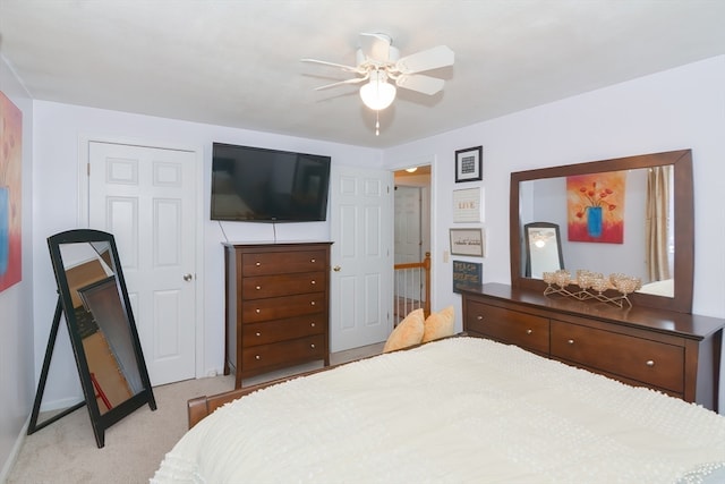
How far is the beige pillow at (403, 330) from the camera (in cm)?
227.0
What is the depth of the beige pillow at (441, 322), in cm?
236.3
